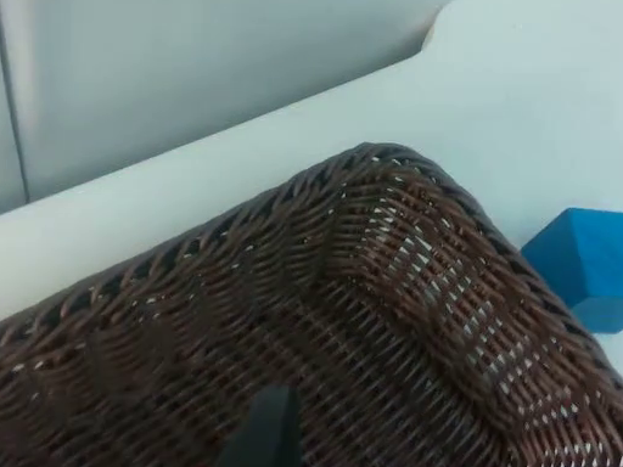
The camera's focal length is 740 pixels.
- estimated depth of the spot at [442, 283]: 13.4 in
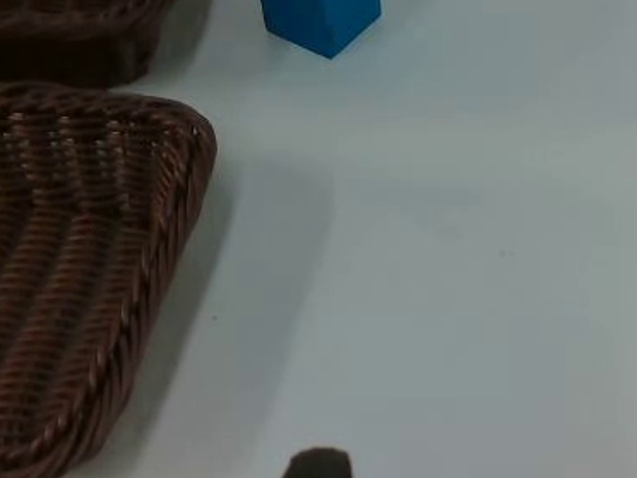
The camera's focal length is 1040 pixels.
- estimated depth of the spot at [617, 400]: 16.8 in
